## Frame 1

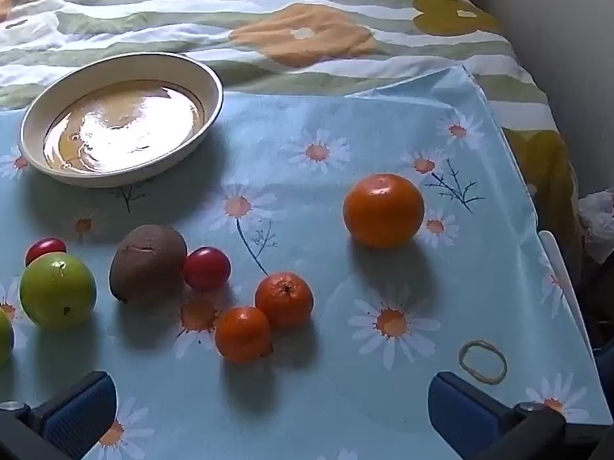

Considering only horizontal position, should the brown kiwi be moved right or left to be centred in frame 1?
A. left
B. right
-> B.
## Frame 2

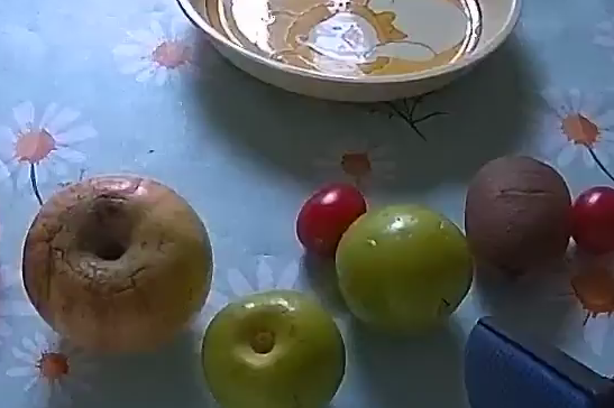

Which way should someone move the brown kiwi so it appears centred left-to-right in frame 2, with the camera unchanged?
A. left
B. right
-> A.
